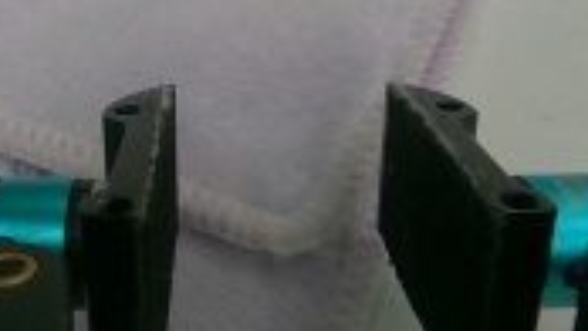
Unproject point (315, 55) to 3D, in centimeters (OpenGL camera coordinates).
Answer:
(0.4, 2.0, -13.5)

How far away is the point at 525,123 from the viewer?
5.13 inches

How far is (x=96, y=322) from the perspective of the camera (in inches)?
2.85

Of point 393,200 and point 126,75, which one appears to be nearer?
point 393,200

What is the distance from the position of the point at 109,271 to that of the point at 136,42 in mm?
72

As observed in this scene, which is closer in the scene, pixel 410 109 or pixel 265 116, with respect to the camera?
pixel 410 109

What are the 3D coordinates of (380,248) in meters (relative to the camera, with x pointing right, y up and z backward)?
(0.013, -0.013, -0.117)

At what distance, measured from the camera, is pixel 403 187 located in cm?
9.4

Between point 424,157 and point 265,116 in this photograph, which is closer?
point 424,157

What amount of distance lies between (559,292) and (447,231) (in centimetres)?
1.2

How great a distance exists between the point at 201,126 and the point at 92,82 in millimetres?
22

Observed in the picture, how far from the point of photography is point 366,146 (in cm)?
12.6

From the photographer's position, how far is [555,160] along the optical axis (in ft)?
0.42

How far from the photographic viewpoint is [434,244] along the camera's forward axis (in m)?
0.09

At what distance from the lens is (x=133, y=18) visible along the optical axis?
0.446ft

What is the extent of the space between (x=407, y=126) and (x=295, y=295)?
0.115 ft

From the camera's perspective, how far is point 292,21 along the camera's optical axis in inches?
5.42

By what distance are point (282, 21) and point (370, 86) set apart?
0.069 feet

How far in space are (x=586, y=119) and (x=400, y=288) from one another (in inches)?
1.80

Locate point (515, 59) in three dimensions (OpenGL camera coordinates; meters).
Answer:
(0.039, 0.019, -0.137)

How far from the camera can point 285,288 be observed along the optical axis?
4.47 inches
